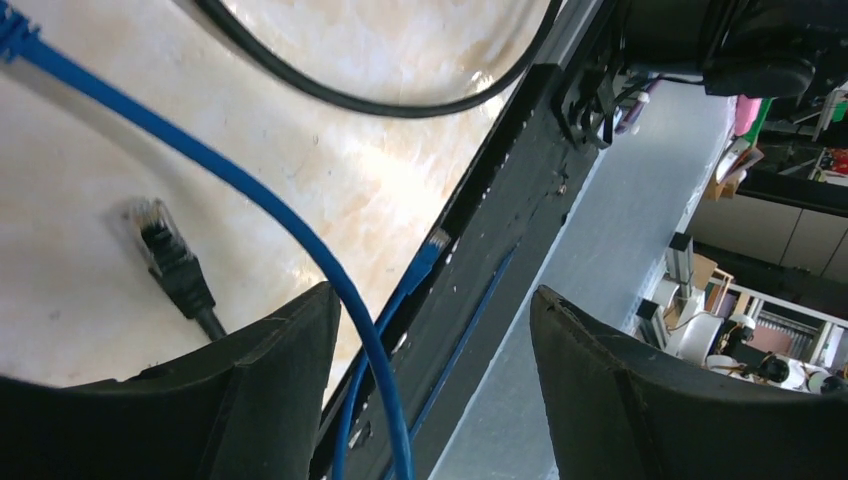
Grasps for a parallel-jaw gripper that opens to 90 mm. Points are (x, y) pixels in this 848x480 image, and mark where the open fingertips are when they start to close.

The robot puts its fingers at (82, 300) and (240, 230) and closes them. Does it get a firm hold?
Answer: Yes

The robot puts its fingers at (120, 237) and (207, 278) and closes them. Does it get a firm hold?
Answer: No

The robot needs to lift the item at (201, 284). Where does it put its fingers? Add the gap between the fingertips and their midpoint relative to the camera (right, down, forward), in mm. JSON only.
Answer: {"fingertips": [[122, 306], [226, 257]], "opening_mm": 36, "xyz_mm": [-88, 14, 150]}

